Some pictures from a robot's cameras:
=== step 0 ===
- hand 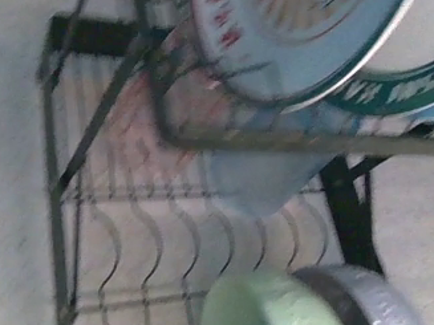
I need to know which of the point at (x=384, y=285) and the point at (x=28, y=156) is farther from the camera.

point at (x=28, y=156)

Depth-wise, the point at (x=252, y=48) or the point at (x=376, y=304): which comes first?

point at (x=252, y=48)

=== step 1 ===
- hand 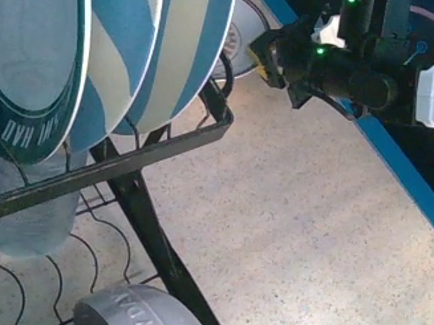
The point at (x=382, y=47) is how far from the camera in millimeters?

511

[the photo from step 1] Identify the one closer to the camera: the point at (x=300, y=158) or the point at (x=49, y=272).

point at (x=49, y=272)

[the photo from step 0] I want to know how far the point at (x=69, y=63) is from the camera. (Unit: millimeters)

510

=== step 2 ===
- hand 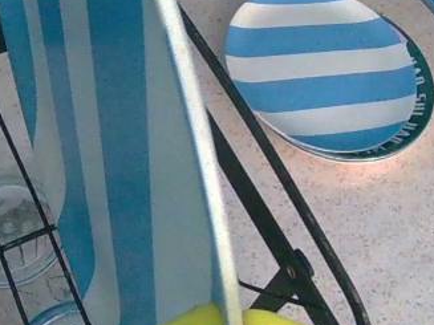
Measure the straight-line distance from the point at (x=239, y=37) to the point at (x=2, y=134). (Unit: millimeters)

241

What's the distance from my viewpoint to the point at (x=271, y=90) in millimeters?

490

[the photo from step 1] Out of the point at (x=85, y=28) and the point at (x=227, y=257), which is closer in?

point at (x=85, y=28)

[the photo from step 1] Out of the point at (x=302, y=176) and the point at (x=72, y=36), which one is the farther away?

point at (x=302, y=176)

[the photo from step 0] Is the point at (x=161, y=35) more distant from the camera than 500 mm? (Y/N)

N

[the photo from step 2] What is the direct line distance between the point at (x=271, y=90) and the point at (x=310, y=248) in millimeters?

151

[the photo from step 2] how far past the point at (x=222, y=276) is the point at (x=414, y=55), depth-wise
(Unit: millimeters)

469

